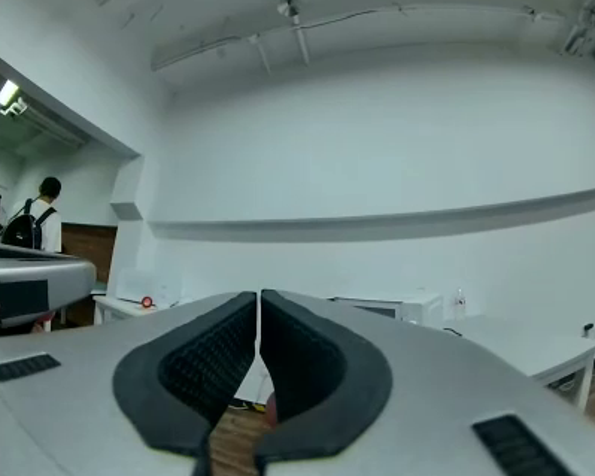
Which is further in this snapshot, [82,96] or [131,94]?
[131,94]

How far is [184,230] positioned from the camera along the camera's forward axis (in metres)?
1.98

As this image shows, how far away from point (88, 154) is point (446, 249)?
4.53 m

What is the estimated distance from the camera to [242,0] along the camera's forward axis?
1244 mm

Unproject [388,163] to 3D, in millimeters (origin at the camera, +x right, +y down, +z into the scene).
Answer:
(670, -509, 1539)

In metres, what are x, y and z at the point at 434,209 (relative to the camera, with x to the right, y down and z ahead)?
(0.923, -0.152, 1.434)

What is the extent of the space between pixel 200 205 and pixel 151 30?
1.97 m

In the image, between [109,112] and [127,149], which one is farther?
[127,149]

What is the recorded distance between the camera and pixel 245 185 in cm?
174.1

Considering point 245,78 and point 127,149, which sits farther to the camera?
point 245,78

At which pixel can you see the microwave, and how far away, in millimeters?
[395,312], 885 millimeters

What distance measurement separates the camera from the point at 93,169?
2.32 m

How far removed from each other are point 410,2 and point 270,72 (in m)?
1.49

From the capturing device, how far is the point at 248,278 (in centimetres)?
178.9

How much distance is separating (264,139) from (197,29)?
1.41m

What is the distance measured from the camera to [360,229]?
166.9 centimetres

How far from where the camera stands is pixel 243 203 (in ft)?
5.65

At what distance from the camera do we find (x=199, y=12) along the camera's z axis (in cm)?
129.5
